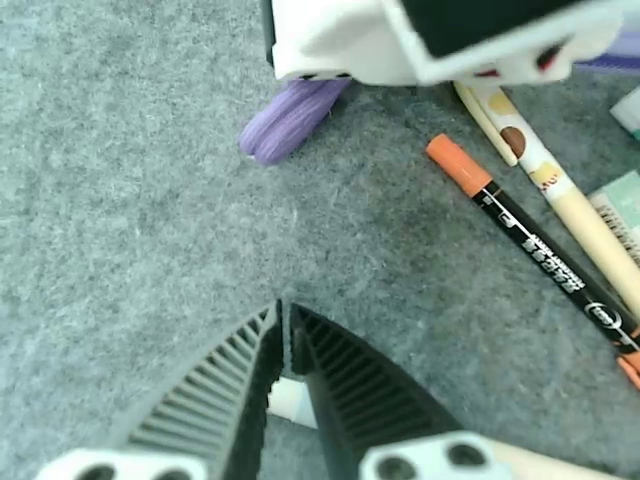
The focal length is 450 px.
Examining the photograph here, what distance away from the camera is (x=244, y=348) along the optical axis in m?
0.108

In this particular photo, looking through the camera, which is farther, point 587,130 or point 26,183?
point 587,130

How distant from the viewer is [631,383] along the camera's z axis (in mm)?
159

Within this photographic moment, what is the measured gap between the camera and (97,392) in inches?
5.59

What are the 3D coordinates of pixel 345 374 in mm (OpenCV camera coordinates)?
(6, 30, 100)

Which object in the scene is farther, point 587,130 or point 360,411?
point 587,130

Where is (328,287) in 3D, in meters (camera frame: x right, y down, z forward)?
(0.003, 0.017, 0.158)

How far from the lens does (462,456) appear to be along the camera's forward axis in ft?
0.246

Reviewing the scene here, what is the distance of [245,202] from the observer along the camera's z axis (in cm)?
16.3

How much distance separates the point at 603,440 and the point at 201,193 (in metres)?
0.163

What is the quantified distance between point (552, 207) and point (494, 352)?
0.197 feet

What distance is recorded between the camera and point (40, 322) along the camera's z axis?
14.6 cm

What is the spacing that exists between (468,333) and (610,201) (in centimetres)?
7.1

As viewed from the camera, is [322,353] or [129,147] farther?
[129,147]

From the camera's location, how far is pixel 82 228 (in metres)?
0.155

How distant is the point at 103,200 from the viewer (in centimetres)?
15.8

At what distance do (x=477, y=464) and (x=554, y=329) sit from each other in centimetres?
10.6

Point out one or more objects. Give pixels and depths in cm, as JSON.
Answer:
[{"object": "white-tipped cream pen", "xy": [290, 400], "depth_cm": 14.4}]
